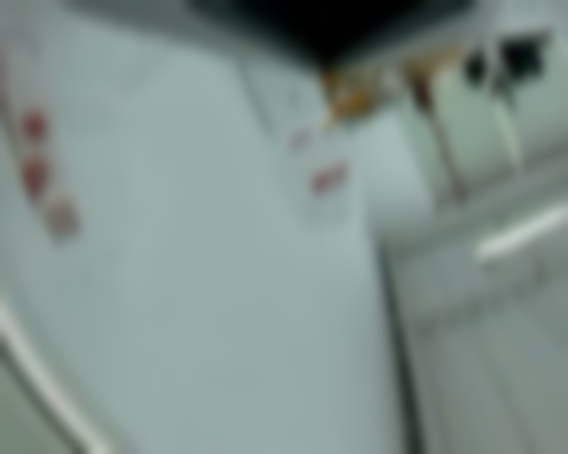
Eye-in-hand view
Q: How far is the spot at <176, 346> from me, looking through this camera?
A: around 392 mm
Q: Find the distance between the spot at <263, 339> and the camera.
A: around 605 mm
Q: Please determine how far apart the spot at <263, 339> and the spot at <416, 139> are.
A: around 3943 mm
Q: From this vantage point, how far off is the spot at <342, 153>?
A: around 1227 mm
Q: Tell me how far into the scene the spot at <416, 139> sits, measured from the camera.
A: around 3571 mm
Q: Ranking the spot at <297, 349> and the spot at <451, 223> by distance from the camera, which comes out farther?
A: the spot at <451, 223>
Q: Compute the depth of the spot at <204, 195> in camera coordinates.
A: around 604 mm
